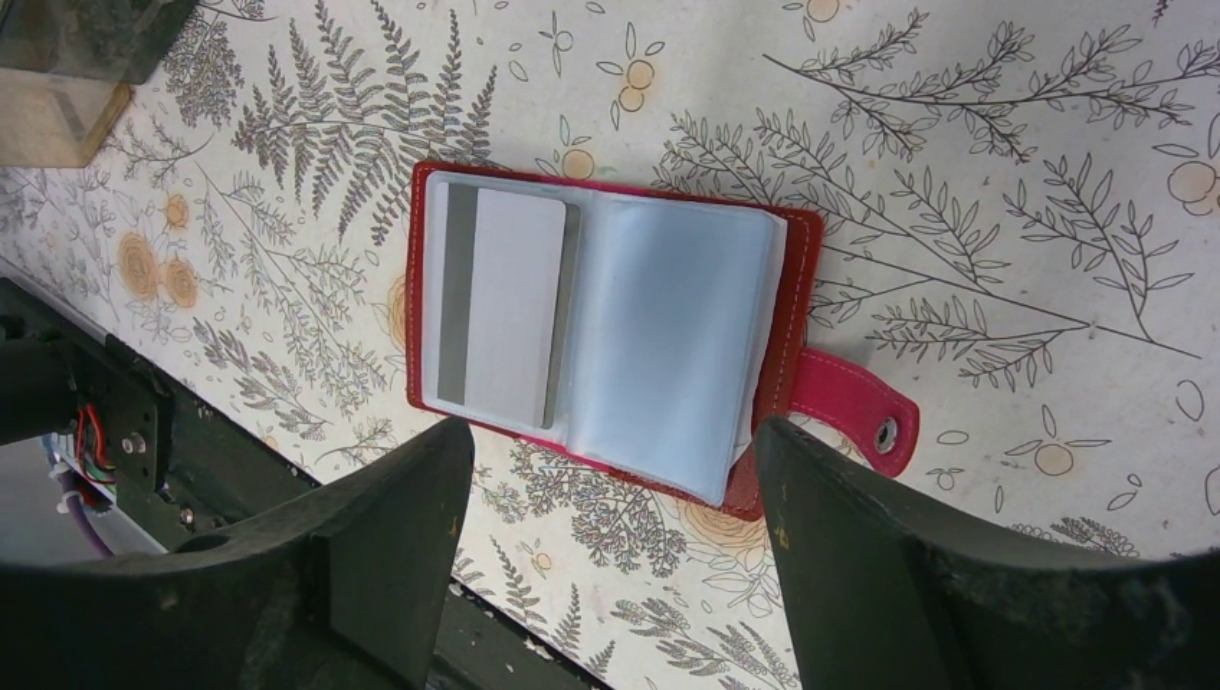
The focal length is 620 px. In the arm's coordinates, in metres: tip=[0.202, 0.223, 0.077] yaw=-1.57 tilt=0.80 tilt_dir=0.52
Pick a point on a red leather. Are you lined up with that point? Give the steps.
Red leather: at (840, 394)
Spot straight below the gripper: (698, 375)
Gap right in the picture ≈ 0.043 m
Gap up in the picture ≈ -0.003 m
Picture right, in the arm's axes = (cos(yaw), sin(yaw)) = (cos(-1.57), sin(-1.57)) = (0.001, -1.000)
Picture up, in the arm's axes = (-sin(yaw), cos(yaw)) = (1.000, 0.001)
Move = gap right * picture right + gap up * picture up = 0.043 * (0.001, -1.000) + (-0.003) * (1.000, 0.001) = (-0.003, -0.043) m
New position = tip + move = (0.202, 0.223) + (-0.003, -0.043) = (0.199, 0.180) m
Length of the move = sqrt((-0.003)^2 + (-0.043)^2) = 0.043 m
Lined up (within 0.02 m)? 0.043 >= 0.02, so no
